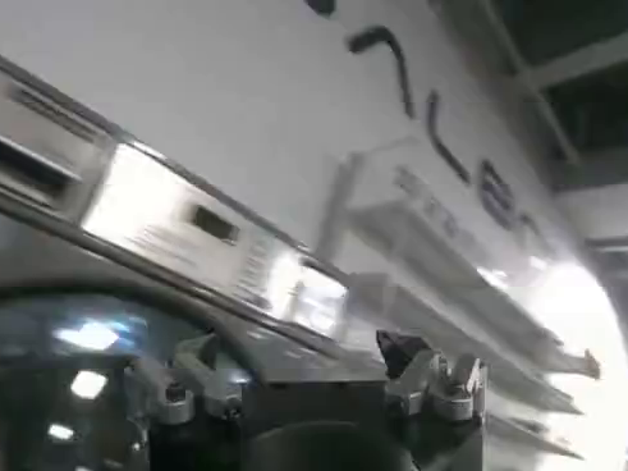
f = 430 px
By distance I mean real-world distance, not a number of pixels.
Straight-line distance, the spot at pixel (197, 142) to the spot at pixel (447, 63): 2.21 metres.
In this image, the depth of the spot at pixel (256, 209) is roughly 1.69 metres.
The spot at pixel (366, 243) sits 2.06 metres from the camera.
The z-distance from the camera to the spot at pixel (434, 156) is 2.81 metres.
